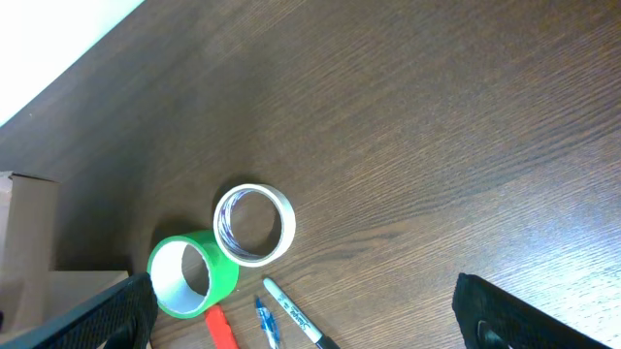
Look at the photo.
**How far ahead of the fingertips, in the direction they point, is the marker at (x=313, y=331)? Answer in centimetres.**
16.2 cm or so.

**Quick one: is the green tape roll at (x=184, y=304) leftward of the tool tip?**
Yes

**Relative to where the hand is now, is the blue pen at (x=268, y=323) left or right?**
Looks like left.

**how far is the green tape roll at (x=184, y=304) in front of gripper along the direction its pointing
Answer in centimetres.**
Looks like 18.9 cm.

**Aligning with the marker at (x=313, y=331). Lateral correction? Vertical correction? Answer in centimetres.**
It needs 0.6 cm to the right and 22.0 cm down.

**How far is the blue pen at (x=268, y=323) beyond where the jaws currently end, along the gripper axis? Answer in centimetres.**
About 17.8 cm along the axis.

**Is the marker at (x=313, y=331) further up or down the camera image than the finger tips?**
In the camera image, the marker at (x=313, y=331) appears further down.

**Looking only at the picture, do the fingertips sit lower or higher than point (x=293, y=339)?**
The fingertips are higher in the picture.

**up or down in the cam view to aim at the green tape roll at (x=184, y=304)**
It has to go down to point at the green tape roll at (x=184, y=304).

